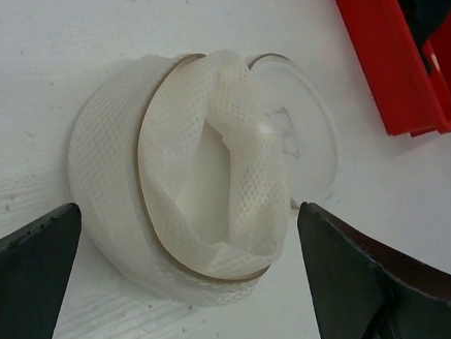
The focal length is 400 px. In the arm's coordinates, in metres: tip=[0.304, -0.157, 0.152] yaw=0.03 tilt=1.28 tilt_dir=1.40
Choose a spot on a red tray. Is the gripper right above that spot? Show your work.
Red tray: pixel (418, 102)
Where the gripper would land: (76, 248)
Gap right in the image ~ 0.379 m
Gap up in the image ~ 0.196 m
Image right, in the arm's axes = (cos(yaw), sin(yaw)) = (cos(0.03), sin(0.03)) = (1.000, 0.030)
Image up, in the arm's axes = (-sin(yaw), cos(yaw)) = (-0.030, 1.000)
Move = gap right * image right + gap up * image up = 0.379 * (1.000, 0.030) + 0.196 * (-0.030, 1.000) = (0.373, 0.207) m
Goal = tip + move = (0.304, -0.157) + (0.373, 0.207) = (0.677, 0.050) m
Length of the move = sqrt(0.373**2 + 0.207**2) = 0.427 m
Lined up (within 0.02 m)? 0.427 >= 0.02, so no
